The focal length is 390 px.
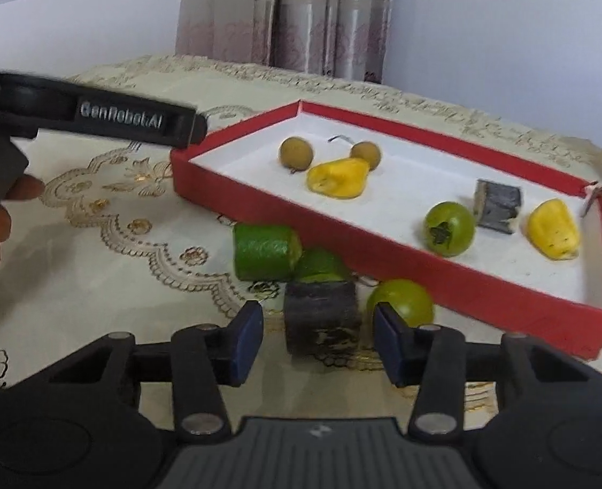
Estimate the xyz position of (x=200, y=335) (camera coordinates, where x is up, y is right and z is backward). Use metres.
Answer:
(-0.022, -0.024, -0.091)

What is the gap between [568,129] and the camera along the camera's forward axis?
35.18 inches

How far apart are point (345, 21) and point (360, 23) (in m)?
0.045

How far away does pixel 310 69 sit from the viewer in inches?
38.39

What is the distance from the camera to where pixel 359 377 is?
18.0 cm

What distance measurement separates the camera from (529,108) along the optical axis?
95.9cm

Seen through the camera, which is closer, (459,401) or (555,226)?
(459,401)

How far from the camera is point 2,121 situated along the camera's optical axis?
0.115 metres

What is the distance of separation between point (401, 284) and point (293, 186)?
15.5 centimetres

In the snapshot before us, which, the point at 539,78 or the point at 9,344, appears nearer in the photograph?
the point at 9,344

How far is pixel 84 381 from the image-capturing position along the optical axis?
73mm

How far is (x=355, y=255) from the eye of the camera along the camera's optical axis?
223 mm

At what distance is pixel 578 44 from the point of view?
0.765m

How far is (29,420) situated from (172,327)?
0.150m

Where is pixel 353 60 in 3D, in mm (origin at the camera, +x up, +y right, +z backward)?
(552, 154, -1099)

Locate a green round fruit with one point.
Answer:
(403, 301)

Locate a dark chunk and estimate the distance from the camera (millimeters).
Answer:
(498, 203), 261 millimeters

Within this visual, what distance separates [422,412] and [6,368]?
0.648 ft

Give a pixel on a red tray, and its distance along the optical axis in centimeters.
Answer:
[438, 266], 19.7 centimeters

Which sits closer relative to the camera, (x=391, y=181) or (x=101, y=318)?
(x=101, y=318)
